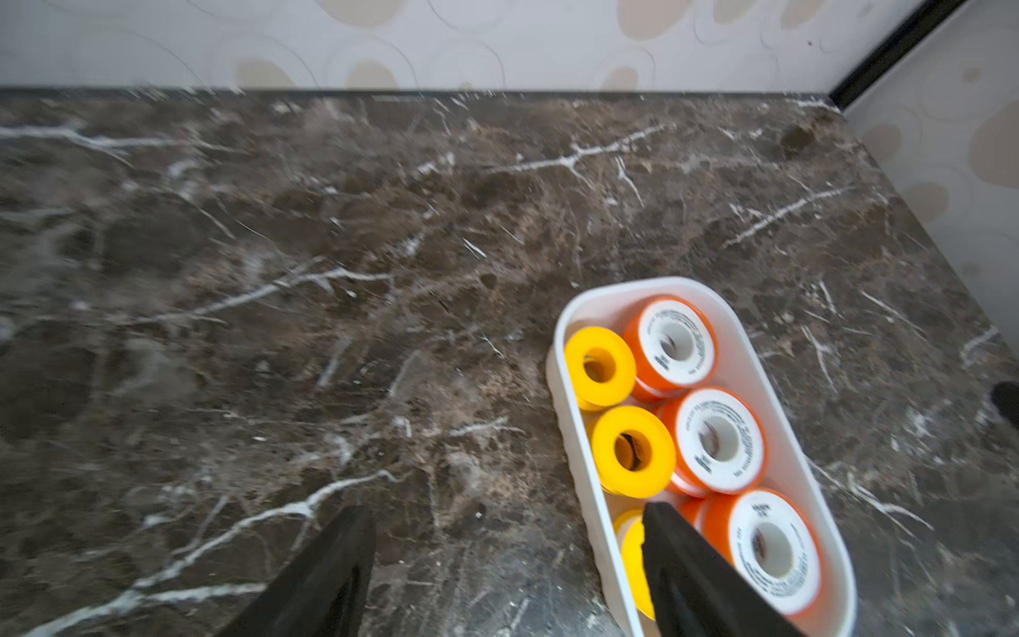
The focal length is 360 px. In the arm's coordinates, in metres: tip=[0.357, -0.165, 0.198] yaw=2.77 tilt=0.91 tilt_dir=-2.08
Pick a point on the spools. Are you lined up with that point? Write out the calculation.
Spools: pixel (604, 449)
Where the gripper would land if lowered vertically: (459, 502)
Offset right in the picture ≈ 0.098 m
Offset up in the picture ≈ 0.032 m
Picture right, in the arm's axes = (cos(yaw), sin(yaw)) = (cos(2.77), sin(2.77)) = (-0.932, 0.363)
Picture up, in the arm's axes = (-sin(yaw), cos(yaw)) = (-0.363, -0.932)
Move = offset right × picture right + offset up × picture up = 0.098 × (-0.932, 0.363) + 0.032 × (-0.363, -0.932) = (-0.103, 0.006) m
Goal = tip + move = (0.357, -0.165) + (-0.103, 0.006) = (0.254, -0.159) m
Length of the move = √((-0.103)² + 0.006²) = 0.103 m
Lined up (within 0.02 m)? 0.103 ≥ 0.02, so no
